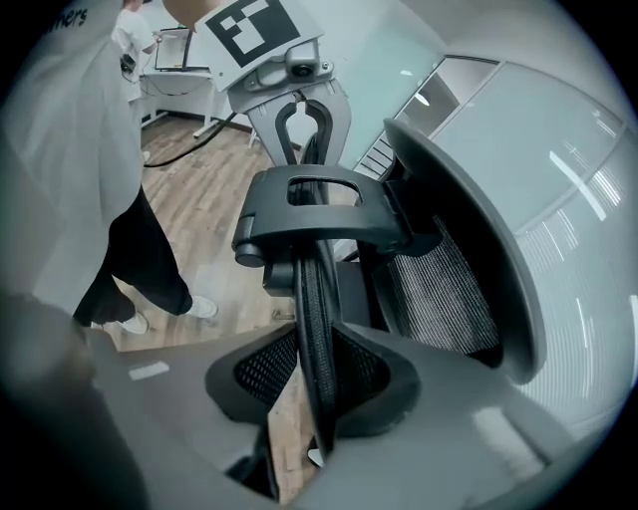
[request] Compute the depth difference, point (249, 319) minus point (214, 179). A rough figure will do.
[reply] Roughly -32 centimeters.
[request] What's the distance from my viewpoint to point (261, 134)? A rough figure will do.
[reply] Roughly 13 centimeters.
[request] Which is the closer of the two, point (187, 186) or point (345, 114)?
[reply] Point (345, 114).
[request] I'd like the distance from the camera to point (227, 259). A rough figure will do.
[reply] Roughly 95 centimeters.
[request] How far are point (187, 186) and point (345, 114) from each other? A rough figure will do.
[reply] Roughly 153 centimeters.
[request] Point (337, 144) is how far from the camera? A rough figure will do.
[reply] Roughly 14 centimeters.
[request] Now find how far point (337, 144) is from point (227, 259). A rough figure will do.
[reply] Roughly 105 centimeters.
